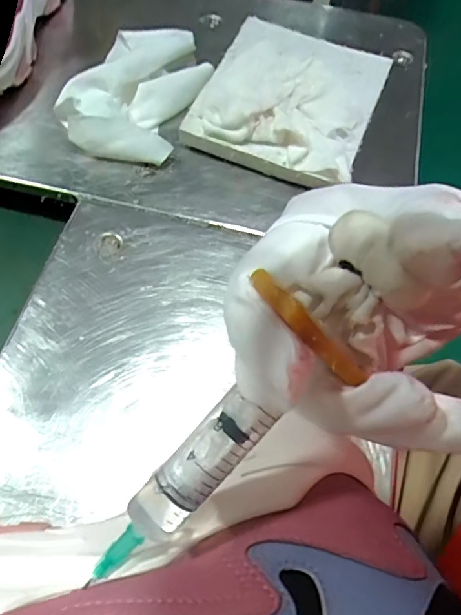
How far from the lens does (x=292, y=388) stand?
0.109 meters

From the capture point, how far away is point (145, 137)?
0.331m

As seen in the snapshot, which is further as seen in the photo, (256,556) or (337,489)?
(337,489)

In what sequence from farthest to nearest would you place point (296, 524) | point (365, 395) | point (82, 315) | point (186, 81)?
1. point (186, 81)
2. point (82, 315)
3. point (296, 524)
4. point (365, 395)

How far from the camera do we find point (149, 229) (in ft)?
1.031

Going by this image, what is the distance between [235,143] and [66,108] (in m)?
0.131

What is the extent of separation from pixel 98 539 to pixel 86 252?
7.84 inches

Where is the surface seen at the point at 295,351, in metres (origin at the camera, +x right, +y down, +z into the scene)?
(0.016, 0.011, 0.111)

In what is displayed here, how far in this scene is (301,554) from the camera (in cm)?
14.0

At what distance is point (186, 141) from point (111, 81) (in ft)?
0.242

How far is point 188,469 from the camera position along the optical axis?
0.127 meters

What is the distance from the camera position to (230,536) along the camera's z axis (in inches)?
5.73

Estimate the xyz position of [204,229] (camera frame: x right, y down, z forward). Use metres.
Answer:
(-0.018, -0.055, 0.317)

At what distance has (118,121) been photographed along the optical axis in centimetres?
32.7

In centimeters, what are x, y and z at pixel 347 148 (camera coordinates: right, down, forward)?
(8.5, -11.6, 33.3)

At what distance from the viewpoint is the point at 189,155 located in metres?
0.346

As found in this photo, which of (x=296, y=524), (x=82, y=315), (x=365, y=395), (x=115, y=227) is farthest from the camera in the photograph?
(x=115, y=227)

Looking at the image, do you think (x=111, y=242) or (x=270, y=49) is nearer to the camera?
(x=111, y=242)

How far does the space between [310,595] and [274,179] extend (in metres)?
0.273

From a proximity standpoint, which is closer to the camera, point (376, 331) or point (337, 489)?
point (376, 331)

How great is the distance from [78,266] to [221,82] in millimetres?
175

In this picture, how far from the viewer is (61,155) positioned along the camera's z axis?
0.332 meters

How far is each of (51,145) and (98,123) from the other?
38 mm
